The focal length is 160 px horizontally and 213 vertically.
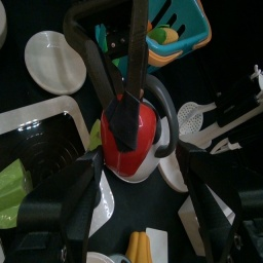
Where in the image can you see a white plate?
(55, 61)

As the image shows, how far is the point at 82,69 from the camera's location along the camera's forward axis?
29.8cm
